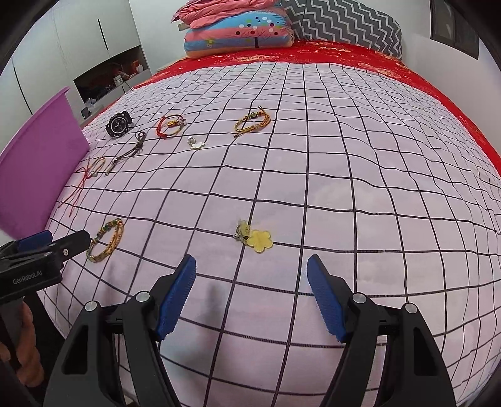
(1) If a laser pointer held at the yellow flower clip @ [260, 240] put its dot on the black watch, in which direction across the image was it shining, left or right?
Solution: left
(2) Which side of the black watch, left or right as the camera sees it, would you poke so that it slides farther from the yellow flower clip?
Solution: right
(3) If the only one of the black watch and the yellow flower clip left unmoved is the one nearest the lens, is the black watch left unmoved?
Solution: no
(4) Does the yellow flower clip fail to be farther from the lens than the black watch?
Solution: yes
